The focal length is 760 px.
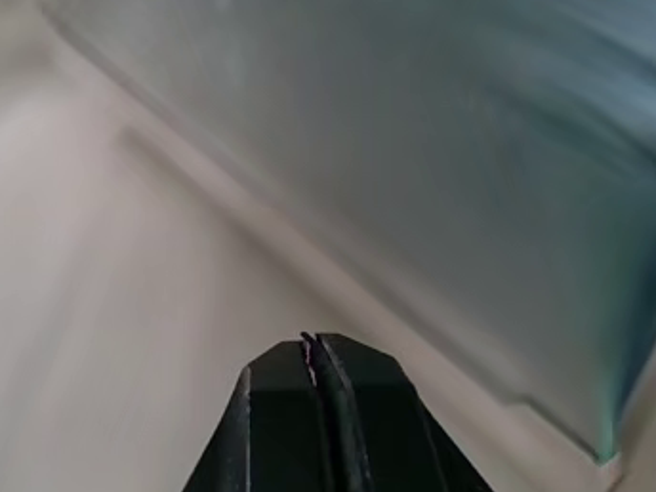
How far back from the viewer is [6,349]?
0.24 metres

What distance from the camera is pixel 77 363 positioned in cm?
23.2

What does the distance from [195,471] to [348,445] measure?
15mm

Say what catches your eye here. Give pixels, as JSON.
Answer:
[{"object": "glass", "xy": [439, 69]}]

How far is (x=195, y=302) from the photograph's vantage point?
0.812 feet

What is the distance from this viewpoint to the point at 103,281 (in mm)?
258

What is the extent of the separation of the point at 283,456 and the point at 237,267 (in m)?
0.19

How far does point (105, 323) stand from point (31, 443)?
4.9 cm

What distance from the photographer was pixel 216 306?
24.5 centimetres

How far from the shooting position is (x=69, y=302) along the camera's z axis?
0.826 ft

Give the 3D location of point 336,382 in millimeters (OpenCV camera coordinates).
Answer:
(1, 14, 79)

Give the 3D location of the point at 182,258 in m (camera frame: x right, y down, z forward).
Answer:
(-0.052, 0.005, 0.263)

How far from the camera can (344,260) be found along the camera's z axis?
9.51 inches

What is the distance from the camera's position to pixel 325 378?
0.08 meters

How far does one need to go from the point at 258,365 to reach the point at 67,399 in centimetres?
15.7
